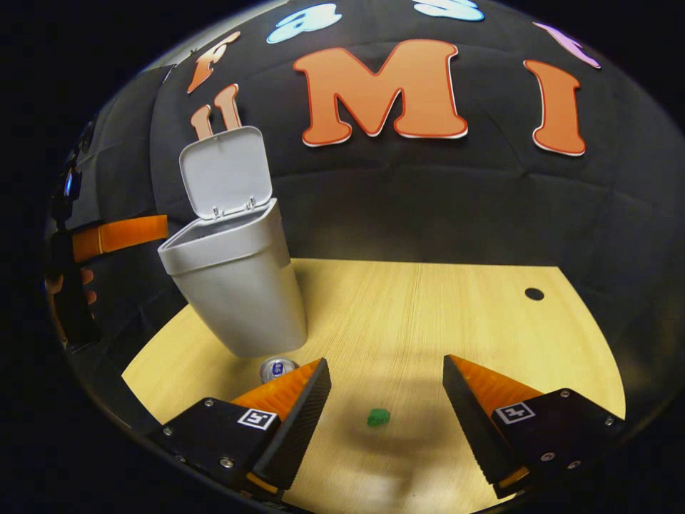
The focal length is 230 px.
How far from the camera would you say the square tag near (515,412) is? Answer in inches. Somewhere near 1.9 in.
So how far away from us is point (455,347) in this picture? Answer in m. Approximately 0.342 m.
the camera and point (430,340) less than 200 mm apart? no
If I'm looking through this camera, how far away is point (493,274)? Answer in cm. Somewhere near 51.4 cm.
